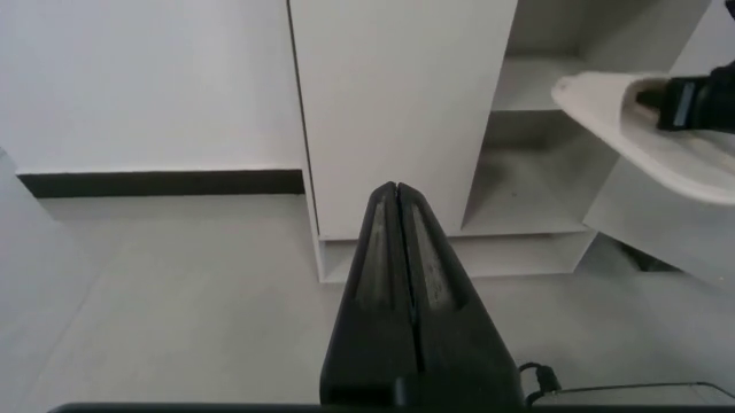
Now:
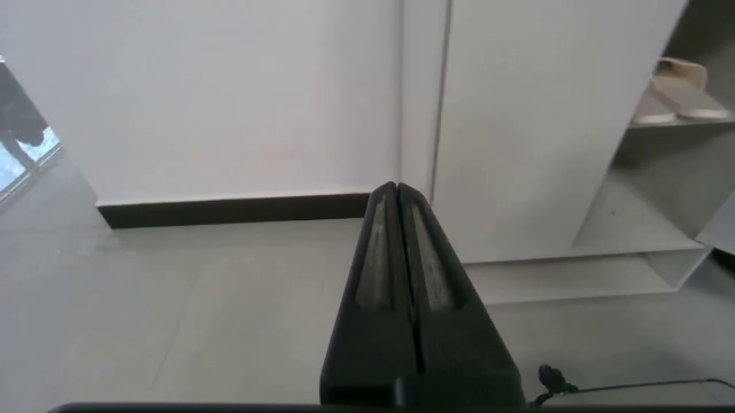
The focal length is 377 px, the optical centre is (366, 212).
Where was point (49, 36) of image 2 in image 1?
out of view
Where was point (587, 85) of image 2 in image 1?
[444, 67]
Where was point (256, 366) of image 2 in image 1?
[154, 333]
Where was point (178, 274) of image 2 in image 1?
[95, 244]
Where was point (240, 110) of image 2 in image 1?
[148, 83]
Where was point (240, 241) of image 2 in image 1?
[161, 213]
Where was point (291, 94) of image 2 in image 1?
[197, 68]
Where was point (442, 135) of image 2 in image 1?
[307, 114]
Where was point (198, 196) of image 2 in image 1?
[119, 168]
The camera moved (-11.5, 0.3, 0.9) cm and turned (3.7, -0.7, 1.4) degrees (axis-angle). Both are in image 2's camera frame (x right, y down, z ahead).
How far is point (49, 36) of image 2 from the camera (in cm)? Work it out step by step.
Same point in image 1: out of view, so can't triangulate
Depth ≈ 41.7 cm
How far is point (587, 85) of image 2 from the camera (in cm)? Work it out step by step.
Same point in image 1: (444, 67)
Lens distortion: small
With the camera's turn undone = (444, 67) rotated by (-3.7, 0.7, -1.4) degrees = (444, 92)
Parallax in x = 444 − 587 = -143 px
Pixels from centre = 444 − 366 = 78 px
Depth = (focal length × move right − pixels from centre × move ahead) ÷ parallax = (377 × (-11.5) − 78 × 0.9) ÷ (-143) = (-4335.5 − 70.2) ÷ (-143) = -4405.7 ÷ (-143) = 30.8 cm
